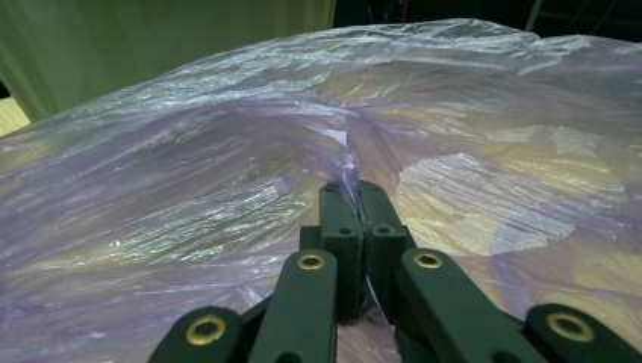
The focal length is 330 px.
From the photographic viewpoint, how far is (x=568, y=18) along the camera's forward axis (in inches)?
60.51

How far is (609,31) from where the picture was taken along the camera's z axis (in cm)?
149.8
